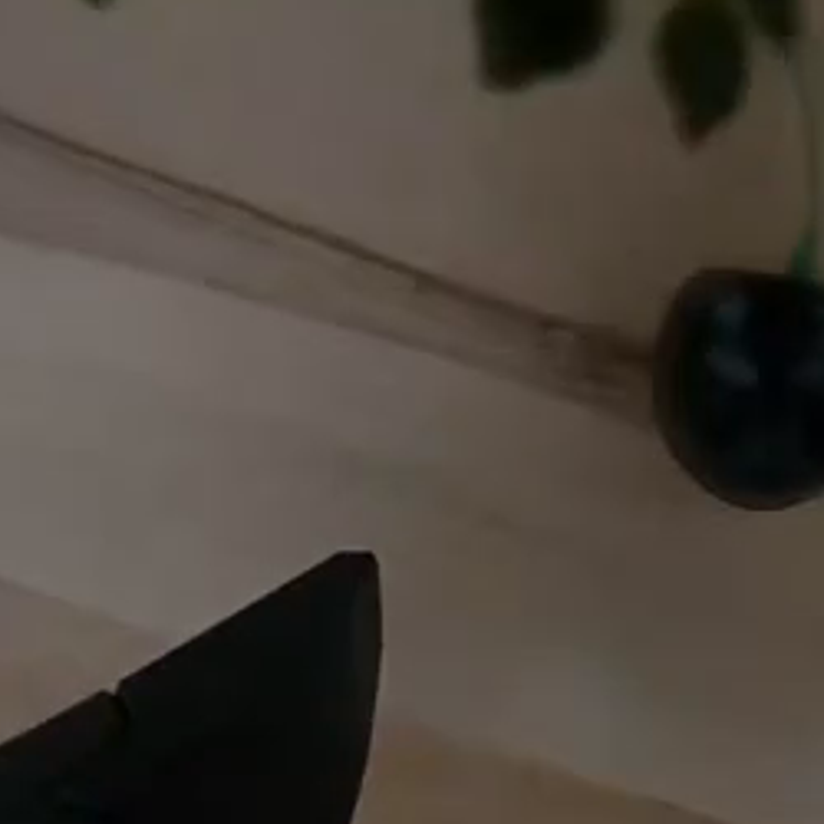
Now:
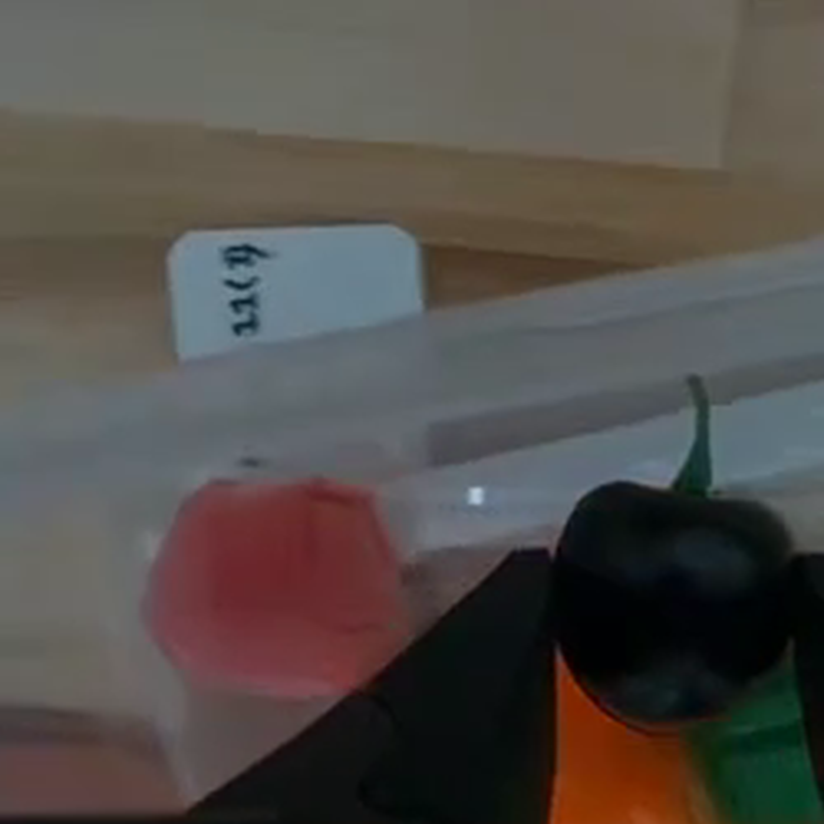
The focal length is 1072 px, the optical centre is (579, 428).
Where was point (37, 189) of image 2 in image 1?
[432, 807]
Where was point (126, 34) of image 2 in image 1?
[582, 687]
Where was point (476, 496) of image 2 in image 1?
out of view
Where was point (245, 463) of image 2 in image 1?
out of view
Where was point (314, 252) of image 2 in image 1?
out of view
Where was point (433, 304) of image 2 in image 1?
out of view
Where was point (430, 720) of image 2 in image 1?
on the gripper
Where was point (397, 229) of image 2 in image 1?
out of view
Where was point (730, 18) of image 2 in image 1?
out of view
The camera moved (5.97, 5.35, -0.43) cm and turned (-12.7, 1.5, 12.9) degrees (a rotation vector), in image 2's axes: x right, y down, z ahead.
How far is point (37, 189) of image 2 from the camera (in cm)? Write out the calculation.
Match in image 1: (432, 807)
Lens distortion: small
Corrected for the turn = (432, 807) rotated by (12.7, -1.5, -12.9) degrees = (470, 582)
Parallax in x = 470 - 37 = 433 px
Pixels from centre = 470 - 579 = -109 px
Depth = (focal length * move right - pixels from centre * move ahead) / parallax = (1072 * 5.97 - (-109) * (-0.43)) / 433 = (6399.84 - 46.87) / 433 = 6352.97 / 433 = 14.7 cm
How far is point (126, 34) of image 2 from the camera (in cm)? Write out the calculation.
Match in image 1: (582, 687)
Lens distortion: small
Corrected for the turn = (582, 687) rotated by (12.7, -1.5, -12.9) degrees = (584, 443)
Parallax in x = 584 - 126 = 458 px
Pixels from centre = 584 - 579 = 5 px
Depth = (focal length * move right - pixels from centre * move ahead) / parallax = (1072 * 5.97 - 5 * (-0.43)) / 458 = (6399.84 - (-2.15)) / 458 = 6401.99 / 458 = 14.0 cm
